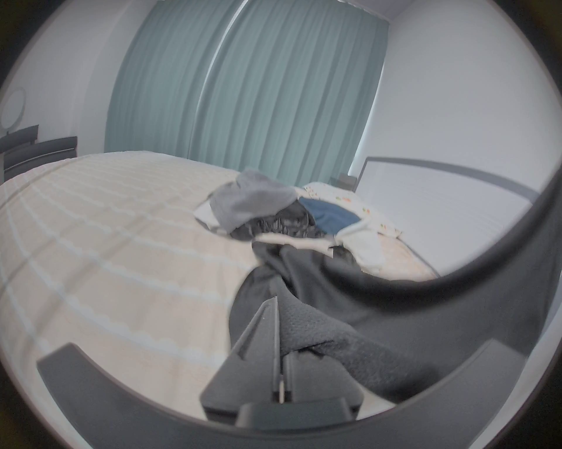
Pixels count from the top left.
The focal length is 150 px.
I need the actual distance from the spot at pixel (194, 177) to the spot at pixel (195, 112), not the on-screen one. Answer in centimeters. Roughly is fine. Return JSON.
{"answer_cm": 116}
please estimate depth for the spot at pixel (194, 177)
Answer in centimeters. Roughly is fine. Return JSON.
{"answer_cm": 64}
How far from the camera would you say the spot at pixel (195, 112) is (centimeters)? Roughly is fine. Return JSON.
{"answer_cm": 120}
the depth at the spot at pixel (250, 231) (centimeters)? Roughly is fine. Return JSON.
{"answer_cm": 31}
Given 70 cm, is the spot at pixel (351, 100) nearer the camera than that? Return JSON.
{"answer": false}
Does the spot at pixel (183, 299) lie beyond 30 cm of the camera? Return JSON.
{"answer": false}
